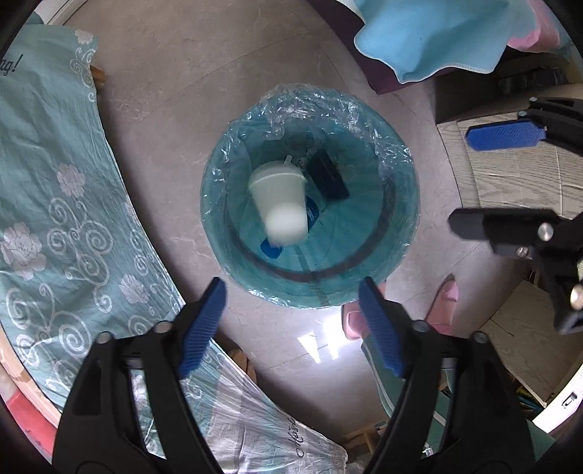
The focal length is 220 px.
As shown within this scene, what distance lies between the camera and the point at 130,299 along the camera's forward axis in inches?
9.95

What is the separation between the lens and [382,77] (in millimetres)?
355

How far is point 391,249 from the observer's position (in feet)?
0.82

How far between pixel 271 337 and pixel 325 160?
457 millimetres

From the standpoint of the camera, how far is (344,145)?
26.9cm

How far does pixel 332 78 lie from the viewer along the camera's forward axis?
1.345 ft

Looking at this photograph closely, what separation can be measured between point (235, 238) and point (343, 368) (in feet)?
1.90

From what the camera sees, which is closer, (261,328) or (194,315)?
(194,315)

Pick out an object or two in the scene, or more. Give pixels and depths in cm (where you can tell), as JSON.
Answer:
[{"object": "light blue cloth", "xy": [433, 37]}, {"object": "pale stone floor", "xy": [175, 120], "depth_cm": 39.7}, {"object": "white lidded paper cup", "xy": [280, 202]}, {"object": "dark flat packet", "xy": [328, 175]}, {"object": "round bin", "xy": [310, 198]}]

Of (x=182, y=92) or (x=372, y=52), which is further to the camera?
(x=182, y=92)

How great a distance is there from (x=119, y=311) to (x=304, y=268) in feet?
0.90

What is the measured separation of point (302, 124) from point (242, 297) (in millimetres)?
410

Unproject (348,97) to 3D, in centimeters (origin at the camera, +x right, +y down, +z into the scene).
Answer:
(5.7, -13.4, 19.7)

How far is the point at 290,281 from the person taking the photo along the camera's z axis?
0.913 ft

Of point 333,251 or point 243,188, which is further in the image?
point 333,251

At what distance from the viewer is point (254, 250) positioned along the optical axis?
0.976 feet

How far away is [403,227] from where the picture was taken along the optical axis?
0.796 feet

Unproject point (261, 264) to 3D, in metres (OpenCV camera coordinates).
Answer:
(-0.040, 0.047, 0.285)
